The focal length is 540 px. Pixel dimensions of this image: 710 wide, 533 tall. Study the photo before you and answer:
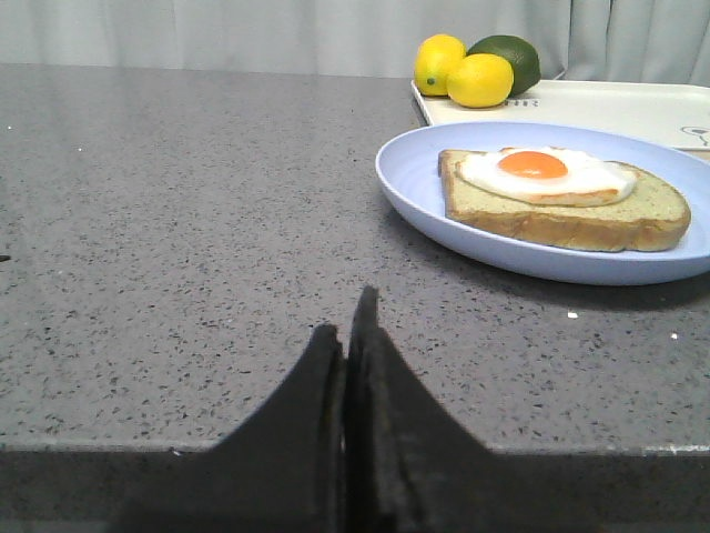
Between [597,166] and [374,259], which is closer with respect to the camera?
[374,259]

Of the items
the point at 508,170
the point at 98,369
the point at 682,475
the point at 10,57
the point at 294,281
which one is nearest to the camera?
the point at 682,475

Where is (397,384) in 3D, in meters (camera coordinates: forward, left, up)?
(0.092, -0.007, -0.024)

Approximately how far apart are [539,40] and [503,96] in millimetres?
220

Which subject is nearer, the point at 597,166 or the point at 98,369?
the point at 98,369

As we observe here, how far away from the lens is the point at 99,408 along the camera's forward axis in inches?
7.76

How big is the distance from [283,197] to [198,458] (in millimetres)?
311

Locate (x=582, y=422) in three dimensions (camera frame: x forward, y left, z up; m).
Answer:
(0.198, -0.082, -0.065)

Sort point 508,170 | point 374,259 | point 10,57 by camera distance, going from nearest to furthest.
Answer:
point 374,259 < point 508,170 < point 10,57

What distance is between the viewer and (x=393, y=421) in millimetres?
78

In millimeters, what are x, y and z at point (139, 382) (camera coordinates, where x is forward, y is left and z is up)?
(209, 83, -54)

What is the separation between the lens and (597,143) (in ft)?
1.386

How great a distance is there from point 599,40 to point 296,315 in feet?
2.205

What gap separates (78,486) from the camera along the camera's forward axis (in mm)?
186

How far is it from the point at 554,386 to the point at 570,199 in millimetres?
131

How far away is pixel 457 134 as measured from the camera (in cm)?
42.9

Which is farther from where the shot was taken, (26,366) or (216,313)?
(216,313)

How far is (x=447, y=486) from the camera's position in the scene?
0.063 m

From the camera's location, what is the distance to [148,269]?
0.282 m

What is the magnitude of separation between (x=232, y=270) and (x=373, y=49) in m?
0.540

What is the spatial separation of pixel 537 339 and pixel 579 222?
0.090 m

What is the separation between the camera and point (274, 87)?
670 millimetres

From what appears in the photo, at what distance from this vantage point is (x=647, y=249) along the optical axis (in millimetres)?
305
